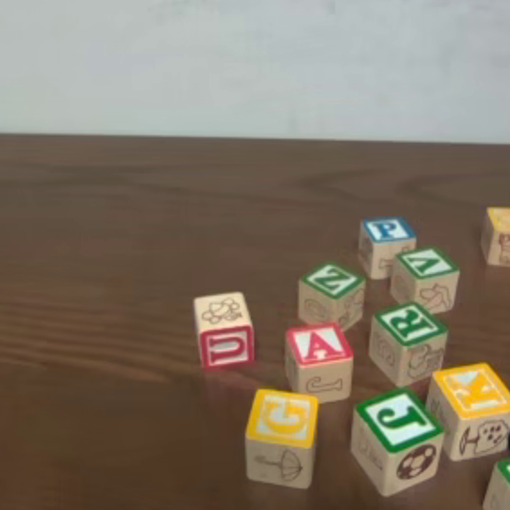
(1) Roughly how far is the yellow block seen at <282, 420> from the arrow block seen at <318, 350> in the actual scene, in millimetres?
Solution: 50
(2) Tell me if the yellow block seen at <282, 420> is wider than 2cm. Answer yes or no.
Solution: Yes.
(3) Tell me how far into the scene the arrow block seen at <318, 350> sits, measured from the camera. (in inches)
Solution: 12.0
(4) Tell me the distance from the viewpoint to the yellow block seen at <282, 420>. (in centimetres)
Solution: 26.6
